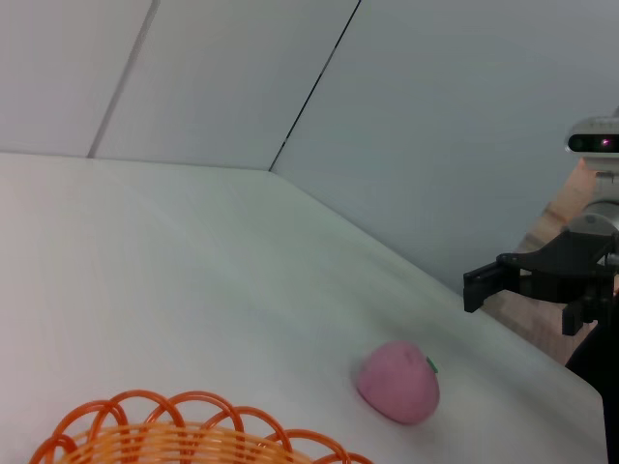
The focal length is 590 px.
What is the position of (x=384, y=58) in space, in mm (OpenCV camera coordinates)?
(120, -261, 873)

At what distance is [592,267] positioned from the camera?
430 millimetres

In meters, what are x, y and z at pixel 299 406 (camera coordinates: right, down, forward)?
(-0.002, 0.114, 0.390)

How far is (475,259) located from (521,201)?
0.101 metres

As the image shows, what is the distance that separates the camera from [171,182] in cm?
65.9

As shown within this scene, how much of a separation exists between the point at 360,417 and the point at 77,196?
0.970ft

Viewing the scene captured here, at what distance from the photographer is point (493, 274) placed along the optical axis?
1.497ft

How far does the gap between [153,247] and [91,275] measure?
0.088 metres

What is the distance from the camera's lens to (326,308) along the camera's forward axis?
1.830 ft

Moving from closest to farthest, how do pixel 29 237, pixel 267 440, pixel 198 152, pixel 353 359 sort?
pixel 267 440, pixel 29 237, pixel 353 359, pixel 198 152

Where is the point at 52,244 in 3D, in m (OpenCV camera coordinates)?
(-0.176, 0.007, 0.418)

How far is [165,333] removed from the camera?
38.8 cm

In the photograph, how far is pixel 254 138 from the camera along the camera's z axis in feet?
2.794

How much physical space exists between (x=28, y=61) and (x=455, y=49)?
570mm

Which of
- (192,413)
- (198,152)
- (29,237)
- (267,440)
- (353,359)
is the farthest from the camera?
(198,152)

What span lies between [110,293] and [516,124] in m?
0.606

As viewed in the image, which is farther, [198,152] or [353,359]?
[198,152]

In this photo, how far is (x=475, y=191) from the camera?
825 mm

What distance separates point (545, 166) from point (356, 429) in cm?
52.6

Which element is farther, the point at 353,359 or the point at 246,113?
the point at 246,113

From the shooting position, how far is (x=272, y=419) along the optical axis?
292mm

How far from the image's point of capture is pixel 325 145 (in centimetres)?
92.1

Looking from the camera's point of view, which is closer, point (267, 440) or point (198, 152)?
point (267, 440)
